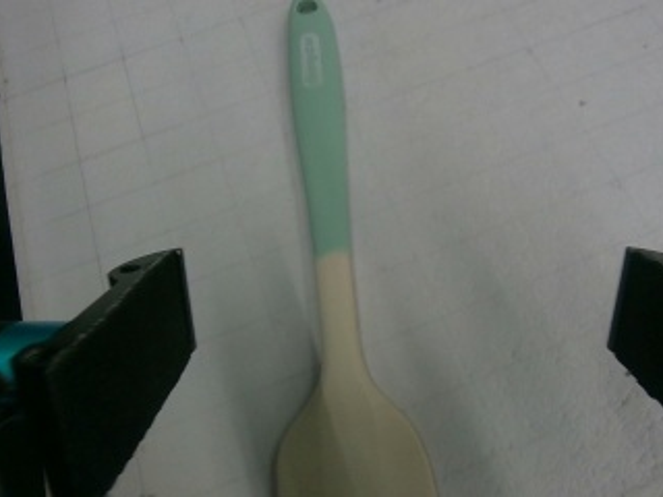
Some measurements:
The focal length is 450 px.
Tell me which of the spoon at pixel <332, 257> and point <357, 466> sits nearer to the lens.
point <357, 466>
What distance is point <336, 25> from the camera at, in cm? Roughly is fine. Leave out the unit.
17
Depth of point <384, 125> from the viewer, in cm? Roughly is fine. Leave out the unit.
16
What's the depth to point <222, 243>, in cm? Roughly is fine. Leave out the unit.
15
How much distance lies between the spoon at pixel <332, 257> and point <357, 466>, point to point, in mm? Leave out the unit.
60
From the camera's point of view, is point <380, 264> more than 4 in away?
Yes.
